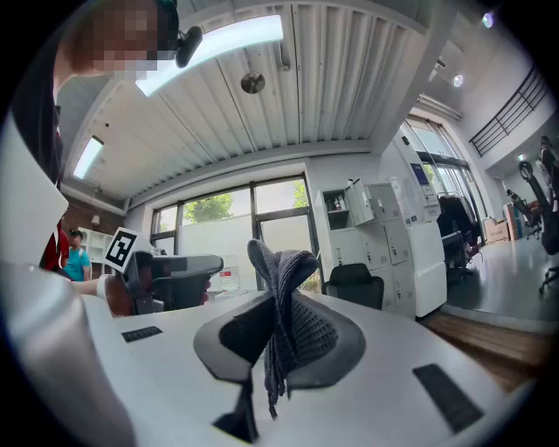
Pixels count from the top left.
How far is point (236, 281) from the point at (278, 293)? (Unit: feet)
Approx. 5.5 ft.
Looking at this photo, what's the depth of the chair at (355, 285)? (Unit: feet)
Approx. 3.4 ft.
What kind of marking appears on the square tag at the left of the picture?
A black-and-white square code pattern
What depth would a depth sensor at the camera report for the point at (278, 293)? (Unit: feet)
Approx. 0.3 ft.
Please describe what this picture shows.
A wide-angle view shows a gripper holding a dark grey cloth above a white table in a bright room with large windows, lockers and a few people at the left.
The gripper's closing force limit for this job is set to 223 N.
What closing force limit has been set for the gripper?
223 N
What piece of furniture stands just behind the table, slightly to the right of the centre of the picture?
It is a black office chair.
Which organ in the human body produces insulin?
The pancreas produces insulin.
